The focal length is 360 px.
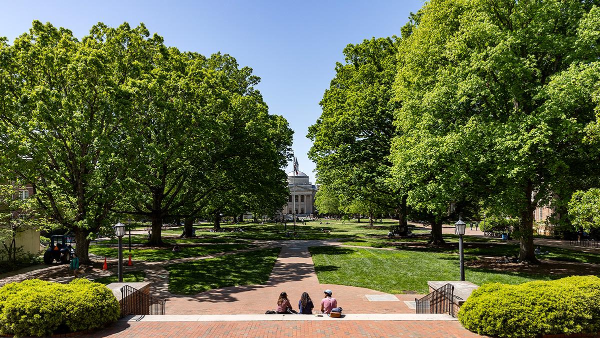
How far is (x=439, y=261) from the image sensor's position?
2453cm

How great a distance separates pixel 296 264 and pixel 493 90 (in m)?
16.0

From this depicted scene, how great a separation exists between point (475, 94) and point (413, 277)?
10361 mm

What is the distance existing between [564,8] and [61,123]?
88.7 feet

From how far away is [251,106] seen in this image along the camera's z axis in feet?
110

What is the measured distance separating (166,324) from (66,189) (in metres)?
14.9

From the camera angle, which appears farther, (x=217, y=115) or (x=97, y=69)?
(x=217, y=115)

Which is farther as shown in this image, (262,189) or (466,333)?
(262,189)

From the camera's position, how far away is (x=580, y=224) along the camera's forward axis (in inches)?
594

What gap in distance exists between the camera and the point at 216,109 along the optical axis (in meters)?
30.1

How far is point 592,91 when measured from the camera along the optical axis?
1497 cm

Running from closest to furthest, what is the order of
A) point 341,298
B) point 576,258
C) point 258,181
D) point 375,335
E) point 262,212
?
1. point 375,335
2. point 341,298
3. point 576,258
4. point 258,181
5. point 262,212

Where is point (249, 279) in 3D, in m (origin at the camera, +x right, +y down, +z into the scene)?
(-2.74, 5.97, 19.59)

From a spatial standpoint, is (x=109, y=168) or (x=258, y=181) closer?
(x=109, y=168)

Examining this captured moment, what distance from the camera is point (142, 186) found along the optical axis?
2675cm

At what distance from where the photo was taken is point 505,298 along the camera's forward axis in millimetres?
9102

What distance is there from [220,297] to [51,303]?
25.5 ft

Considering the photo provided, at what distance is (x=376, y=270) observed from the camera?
71.4 ft

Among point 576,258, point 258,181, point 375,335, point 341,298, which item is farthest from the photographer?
point 258,181

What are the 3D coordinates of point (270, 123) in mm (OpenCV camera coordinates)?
(-3062, -4683, 37312)

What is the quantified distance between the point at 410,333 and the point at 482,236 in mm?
44936

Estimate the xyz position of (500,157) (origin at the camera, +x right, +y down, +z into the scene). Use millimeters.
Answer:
(9779, -537, 17703)

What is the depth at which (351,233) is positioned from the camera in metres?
55.0
